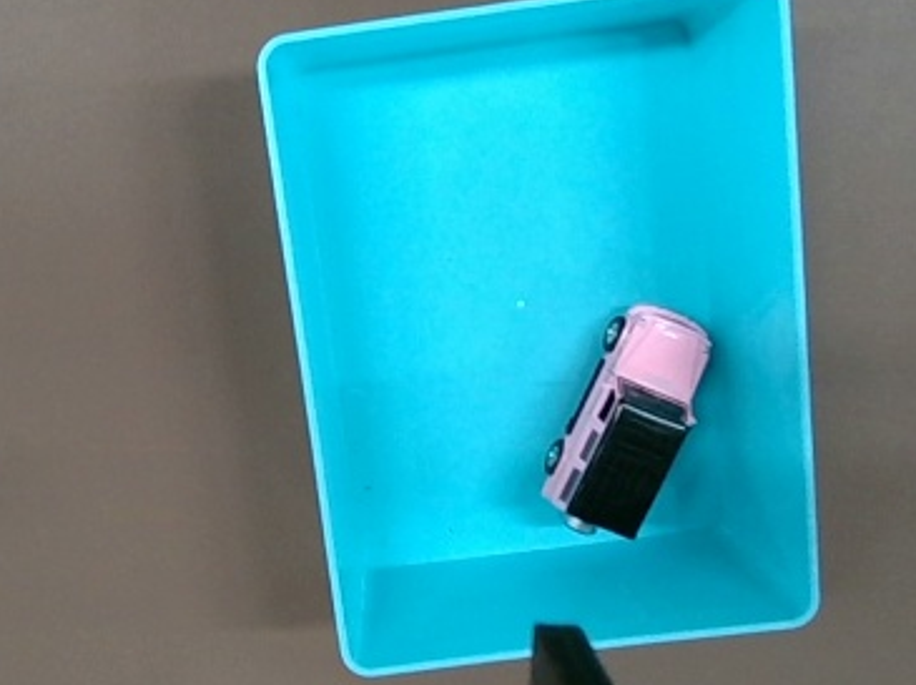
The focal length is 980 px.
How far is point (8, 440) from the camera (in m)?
0.583
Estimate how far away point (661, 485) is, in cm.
52.2
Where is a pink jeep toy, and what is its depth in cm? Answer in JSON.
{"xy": [623, 437], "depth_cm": 51.7}
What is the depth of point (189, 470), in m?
0.584
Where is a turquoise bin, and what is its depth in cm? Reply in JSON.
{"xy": [505, 174], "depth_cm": 55.1}
